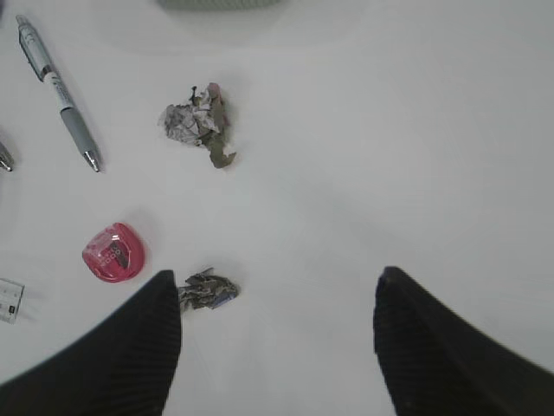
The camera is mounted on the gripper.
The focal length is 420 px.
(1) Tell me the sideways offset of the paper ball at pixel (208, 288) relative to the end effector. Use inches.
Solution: Left by 1.8 in
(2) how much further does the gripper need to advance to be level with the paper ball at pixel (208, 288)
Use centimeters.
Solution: 14.9 cm
